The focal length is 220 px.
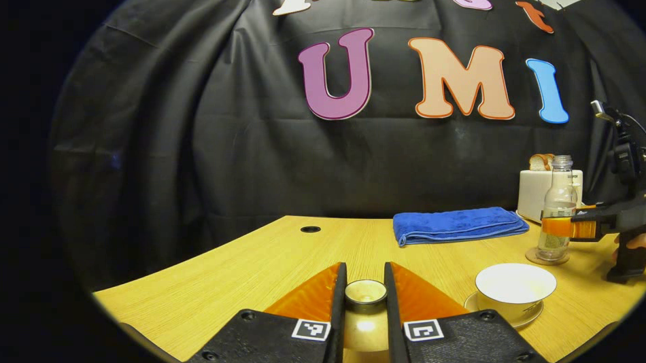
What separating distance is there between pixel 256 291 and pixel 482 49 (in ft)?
3.013

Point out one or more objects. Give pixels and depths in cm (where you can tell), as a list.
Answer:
- bottle [557,211]
- teacup lid [365,292]
- toaster [534,194]: 37.7 cm
- table [258,268]: 32.1 cm
- cup [515,287]
- towel [457,224]: 44.5 cm

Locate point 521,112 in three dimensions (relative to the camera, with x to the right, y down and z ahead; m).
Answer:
(0.609, -0.243, 0.433)

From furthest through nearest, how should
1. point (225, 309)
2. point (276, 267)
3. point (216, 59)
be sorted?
point (216, 59)
point (276, 267)
point (225, 309)

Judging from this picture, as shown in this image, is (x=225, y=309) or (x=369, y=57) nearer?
(x=225, y=309)

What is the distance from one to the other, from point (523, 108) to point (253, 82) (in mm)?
913

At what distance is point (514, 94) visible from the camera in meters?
0.433

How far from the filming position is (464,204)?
0.548m

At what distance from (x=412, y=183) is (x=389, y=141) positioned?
160 millimetres

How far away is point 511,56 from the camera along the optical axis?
1.332ft

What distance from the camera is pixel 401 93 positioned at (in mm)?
570

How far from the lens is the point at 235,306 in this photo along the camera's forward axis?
20.6cm

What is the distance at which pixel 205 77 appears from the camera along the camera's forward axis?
567 mm

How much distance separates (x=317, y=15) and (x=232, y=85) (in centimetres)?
46.4

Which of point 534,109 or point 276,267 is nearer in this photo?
point 276,267

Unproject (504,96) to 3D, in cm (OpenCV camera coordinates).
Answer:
(54.8, -30.1, 44.9)

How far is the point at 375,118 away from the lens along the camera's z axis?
24.04 inches

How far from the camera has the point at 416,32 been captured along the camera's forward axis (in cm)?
52.2
